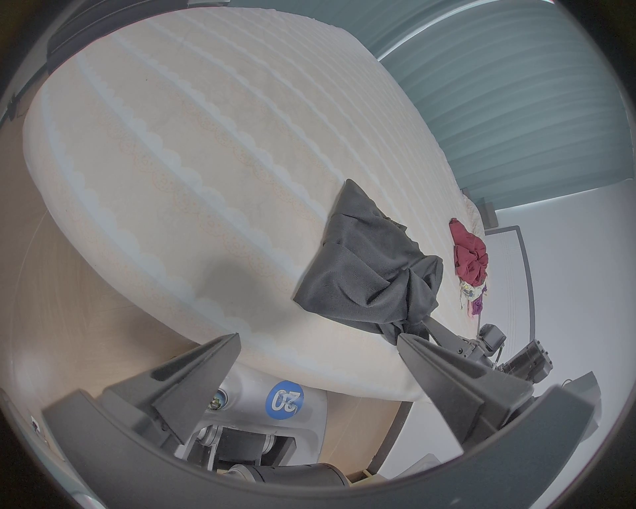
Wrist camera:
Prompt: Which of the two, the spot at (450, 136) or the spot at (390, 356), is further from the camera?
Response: The spot at (450, 136)

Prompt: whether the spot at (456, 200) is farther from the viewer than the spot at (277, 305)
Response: Yes

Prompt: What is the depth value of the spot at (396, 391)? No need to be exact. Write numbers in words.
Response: Two hundred sixty-eight millimetres

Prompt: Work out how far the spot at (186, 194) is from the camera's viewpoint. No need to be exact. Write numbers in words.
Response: One hundred twenty-two millimetres

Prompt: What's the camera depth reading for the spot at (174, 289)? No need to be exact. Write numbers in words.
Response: One hundred ten millimetres

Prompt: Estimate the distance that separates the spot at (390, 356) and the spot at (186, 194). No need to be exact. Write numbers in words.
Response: Three hundred fifty-seven millimetres

